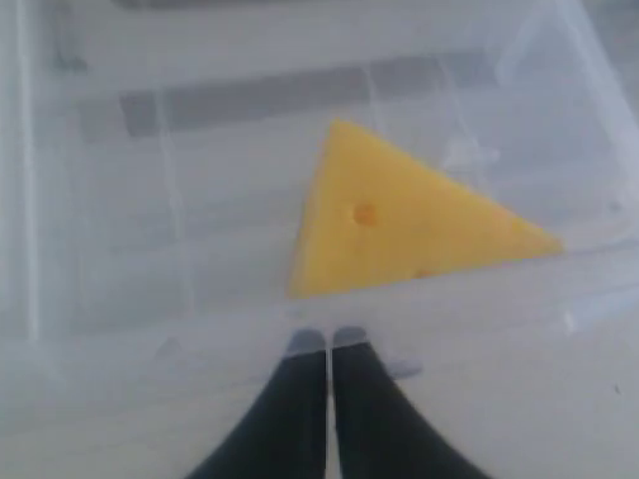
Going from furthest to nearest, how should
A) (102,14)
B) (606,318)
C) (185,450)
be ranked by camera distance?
(606,318), (185,450), (102,14)

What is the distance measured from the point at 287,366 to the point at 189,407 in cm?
22.8

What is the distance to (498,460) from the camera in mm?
323

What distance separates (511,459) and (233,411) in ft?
0.469

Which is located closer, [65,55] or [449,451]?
[449,451]

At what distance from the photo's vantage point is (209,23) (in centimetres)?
19.9

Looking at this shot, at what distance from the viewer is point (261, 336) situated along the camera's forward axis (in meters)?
0.333

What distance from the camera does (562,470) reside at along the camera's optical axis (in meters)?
0.326

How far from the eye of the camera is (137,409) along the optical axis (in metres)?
0.306

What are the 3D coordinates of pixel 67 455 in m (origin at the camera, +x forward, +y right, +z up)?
(0.291, -0.113, -0.097)

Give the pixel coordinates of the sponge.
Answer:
[406,223]

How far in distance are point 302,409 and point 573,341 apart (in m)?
0.317

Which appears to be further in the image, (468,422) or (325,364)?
(468,422)

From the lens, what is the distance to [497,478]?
0.319 metres

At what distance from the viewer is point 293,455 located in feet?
0.249

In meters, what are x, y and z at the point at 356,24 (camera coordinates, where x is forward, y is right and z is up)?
(0.222, 0.014, 0.078)

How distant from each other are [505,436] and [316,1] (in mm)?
238

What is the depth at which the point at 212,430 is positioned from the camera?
0.307m
